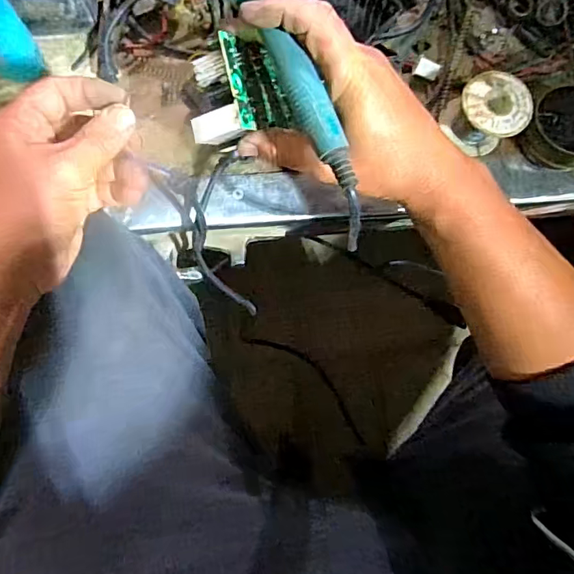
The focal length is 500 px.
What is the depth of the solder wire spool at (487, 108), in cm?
41.5
